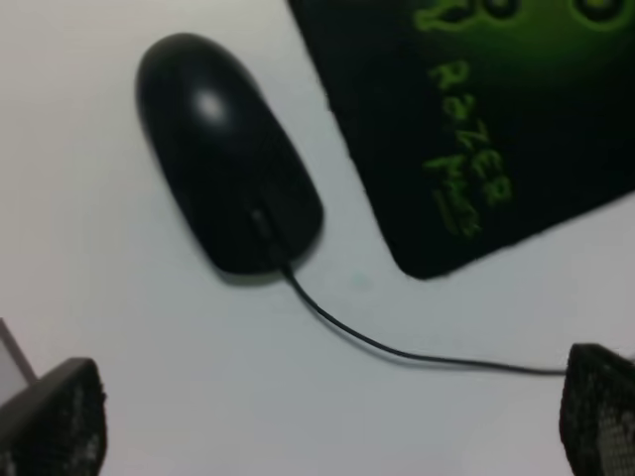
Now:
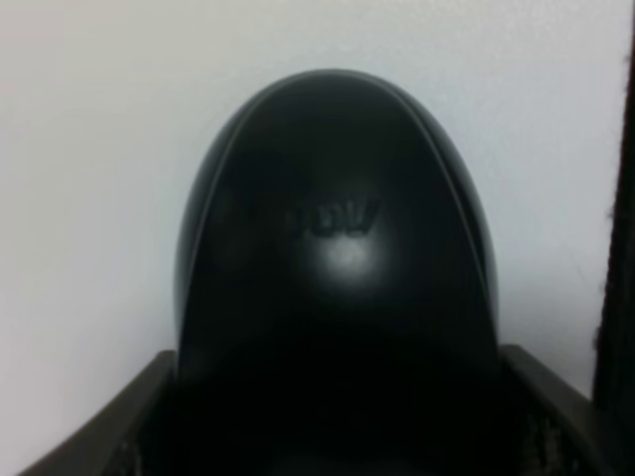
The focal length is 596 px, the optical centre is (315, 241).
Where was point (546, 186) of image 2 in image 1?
[285, 58]
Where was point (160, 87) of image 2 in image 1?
[124, 67]
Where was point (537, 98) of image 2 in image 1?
[266, 26]
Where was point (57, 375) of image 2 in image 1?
[116, 208]
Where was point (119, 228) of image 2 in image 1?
[124, 130]
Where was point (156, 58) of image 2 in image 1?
[120, 56]
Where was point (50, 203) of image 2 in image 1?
[94, 128]
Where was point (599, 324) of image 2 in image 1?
[333, 108]
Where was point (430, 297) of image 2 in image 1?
[241, 92]
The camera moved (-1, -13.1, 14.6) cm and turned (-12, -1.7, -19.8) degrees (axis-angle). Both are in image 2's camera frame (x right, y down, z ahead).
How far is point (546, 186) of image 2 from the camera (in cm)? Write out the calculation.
Match in image 1: (285, 58)
Lens distortion: small
Without the rotation = (285, 58) rotated by (12, 1.7, 19.8) degrees = (393, -84)
Parallax in y = -84 − 186 = -270 px
Pixels from centre = -84 − 241 = -325 px
Depth = (focal length × move down − pixels from centre × move ahead) / parallax = (596 × (-13.1) − (-325) × 14.6) / (-270) = (-7807.6 − (-4745)) / (-270) = -3062.6 / (-270) = 11.3 cm
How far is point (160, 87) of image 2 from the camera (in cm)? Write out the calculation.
Match in image 1: (124, 67)
Lens distortion: small
Without the rotation = (124, 67) rotated by (12, 1.7, 19.8) degrees = (224, -134)
Parallax in y = -134 − 87 = -221 px
Pixels from centre = -134 − 241 = -375 px
Depth = (focal length × move down − pixels from centre × move ahead) / parallax = (596 × (-13.1) − (-375) × 14.6) / (-221) = (-7807.6 − (-5475)) / (-221) = -2332.6 / (-221) = 10.6 cm
